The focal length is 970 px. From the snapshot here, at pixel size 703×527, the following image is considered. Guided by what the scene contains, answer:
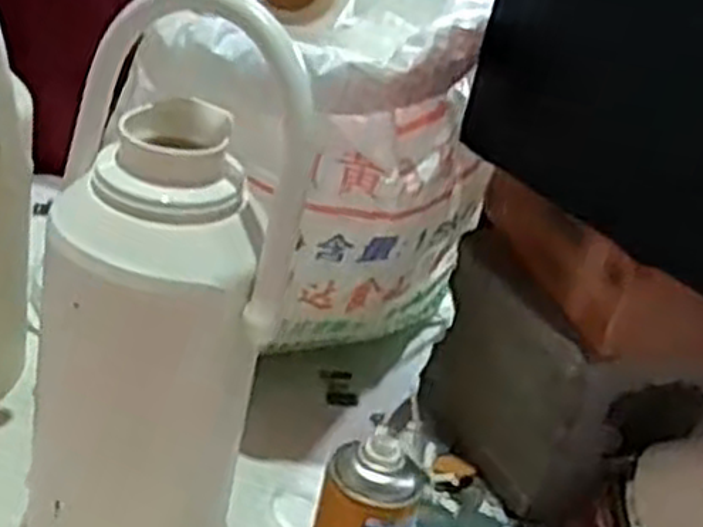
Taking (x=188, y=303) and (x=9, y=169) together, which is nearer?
(x=188, y=303)

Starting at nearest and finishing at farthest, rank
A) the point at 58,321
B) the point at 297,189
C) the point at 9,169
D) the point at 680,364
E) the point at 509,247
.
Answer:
the point at 297,189 → the point at 58,321 → the point at 9,169 → the point at 680,364 → the point at 509,247

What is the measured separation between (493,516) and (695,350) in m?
0.221

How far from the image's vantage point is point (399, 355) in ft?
3.559

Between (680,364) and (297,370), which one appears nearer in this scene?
(680,364)

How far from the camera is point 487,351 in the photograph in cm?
92.0

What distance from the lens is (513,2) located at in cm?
79.3

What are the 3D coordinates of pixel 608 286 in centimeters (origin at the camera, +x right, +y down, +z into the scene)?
(18.9, 1.6, 77.9)

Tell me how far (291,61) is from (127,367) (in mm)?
254

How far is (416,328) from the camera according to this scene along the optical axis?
1.115 meters

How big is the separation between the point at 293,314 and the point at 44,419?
0.270m

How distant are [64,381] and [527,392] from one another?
0.401 m

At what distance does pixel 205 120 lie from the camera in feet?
2.105

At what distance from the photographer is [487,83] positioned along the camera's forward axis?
2.736 feet

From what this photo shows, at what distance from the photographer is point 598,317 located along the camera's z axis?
2.596ft

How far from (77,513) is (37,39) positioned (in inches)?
27.66

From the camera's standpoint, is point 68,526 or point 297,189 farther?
point 68,526

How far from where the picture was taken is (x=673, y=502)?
803 millimetres

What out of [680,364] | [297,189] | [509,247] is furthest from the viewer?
[509,247]

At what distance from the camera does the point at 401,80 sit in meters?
0.751

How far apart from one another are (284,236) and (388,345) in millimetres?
487

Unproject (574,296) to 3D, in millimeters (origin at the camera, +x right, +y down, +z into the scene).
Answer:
(172, 24, 813)

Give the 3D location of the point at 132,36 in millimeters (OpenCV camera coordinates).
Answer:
(-148, -155, 641)
